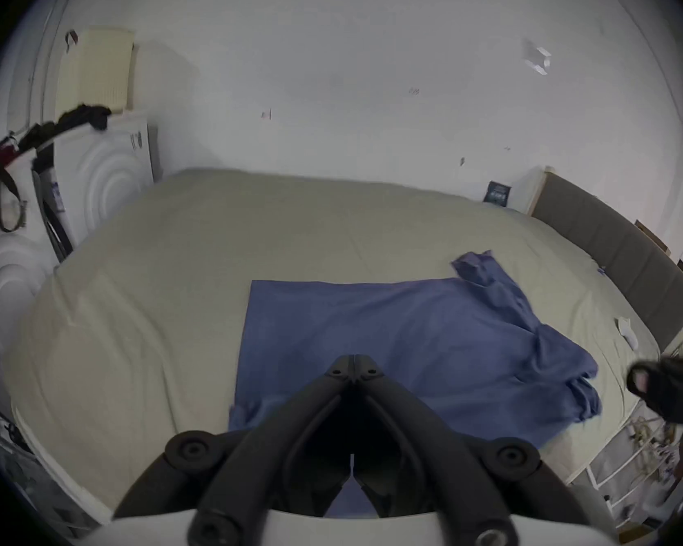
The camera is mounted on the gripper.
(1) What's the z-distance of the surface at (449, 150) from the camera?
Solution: 95.8 centimetres.
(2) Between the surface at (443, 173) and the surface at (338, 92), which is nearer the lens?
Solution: The surface at (338, 92).
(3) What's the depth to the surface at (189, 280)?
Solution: 36.0 centimetres.
